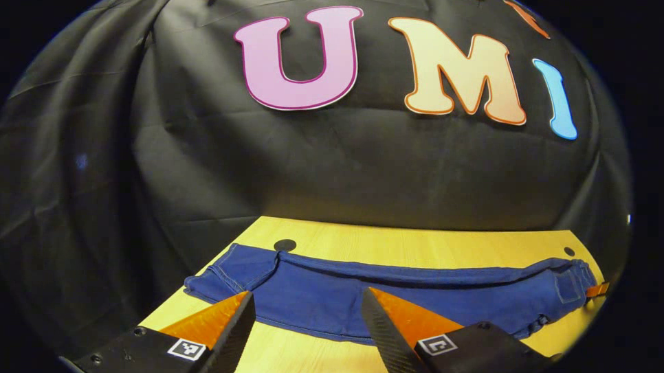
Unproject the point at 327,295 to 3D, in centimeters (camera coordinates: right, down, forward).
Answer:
(-0.3, 20.8, 32.8)

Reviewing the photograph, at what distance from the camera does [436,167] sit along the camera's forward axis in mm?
472

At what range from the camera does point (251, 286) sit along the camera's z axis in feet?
1.114

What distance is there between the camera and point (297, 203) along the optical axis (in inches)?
22.91

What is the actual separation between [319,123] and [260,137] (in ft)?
0.510

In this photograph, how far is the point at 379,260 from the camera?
1.448ft

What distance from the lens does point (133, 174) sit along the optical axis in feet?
1.688

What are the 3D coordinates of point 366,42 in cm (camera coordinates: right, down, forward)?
(8.4, -35.3, 37.7)

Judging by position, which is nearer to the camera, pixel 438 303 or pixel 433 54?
pixel 438 303

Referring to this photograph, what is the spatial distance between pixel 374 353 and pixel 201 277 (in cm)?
35.2

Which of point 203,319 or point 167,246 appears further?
point 167,246

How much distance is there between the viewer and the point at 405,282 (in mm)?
340

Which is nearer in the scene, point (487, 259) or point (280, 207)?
point (487, 259)

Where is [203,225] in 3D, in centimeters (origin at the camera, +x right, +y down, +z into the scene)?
(-41.5, 13.9, 61.3)

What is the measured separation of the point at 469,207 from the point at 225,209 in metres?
0.695

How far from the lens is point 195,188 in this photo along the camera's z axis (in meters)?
0.578

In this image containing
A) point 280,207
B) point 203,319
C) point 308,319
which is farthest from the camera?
point 280,207

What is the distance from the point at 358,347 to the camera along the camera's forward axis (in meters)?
0.228

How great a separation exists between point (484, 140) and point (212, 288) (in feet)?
2.234

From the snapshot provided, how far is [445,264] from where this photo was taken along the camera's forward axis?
0.407 metres

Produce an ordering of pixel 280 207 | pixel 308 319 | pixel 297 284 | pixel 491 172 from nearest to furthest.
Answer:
pixel 308 319
pixel 297 284
pixel 491 172
pixel 280 207

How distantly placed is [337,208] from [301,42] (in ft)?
1.567

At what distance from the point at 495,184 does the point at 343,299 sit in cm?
48.2
